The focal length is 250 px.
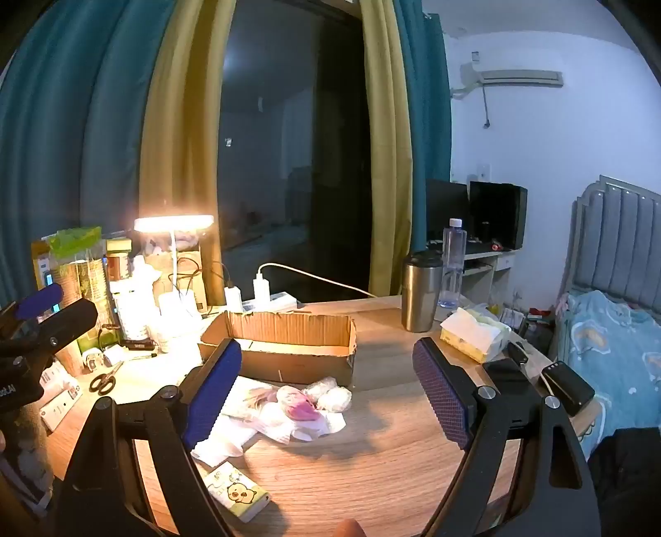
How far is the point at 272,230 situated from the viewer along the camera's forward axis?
42.93 inches

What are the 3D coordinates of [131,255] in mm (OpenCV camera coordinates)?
(-434, -33, 447)

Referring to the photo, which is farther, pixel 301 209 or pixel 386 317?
pixel 301 209

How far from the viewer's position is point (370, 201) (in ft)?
3.772

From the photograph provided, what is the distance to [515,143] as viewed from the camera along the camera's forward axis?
4.635ft

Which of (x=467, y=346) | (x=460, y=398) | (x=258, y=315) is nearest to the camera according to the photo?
(x=460, y=398)

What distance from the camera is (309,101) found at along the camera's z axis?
3.497 ft

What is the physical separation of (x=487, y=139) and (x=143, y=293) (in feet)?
7.766

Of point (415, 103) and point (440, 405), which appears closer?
point (440, 405)

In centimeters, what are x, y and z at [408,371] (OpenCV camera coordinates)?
(14.2, 17.5, 40.2)

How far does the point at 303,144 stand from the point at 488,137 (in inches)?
63.48

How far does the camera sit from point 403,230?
1.112 m

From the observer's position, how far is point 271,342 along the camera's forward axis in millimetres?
493

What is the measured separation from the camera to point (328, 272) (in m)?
1.232

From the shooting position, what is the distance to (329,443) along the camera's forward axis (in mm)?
270

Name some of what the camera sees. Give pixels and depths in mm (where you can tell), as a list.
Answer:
- empty cardboard box (285, 342): 490 mm
- steel tumbler (422, 289): 484 mm
- bed (612, 355)

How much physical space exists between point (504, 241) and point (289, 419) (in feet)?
5.867

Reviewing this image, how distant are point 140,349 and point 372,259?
942 mm
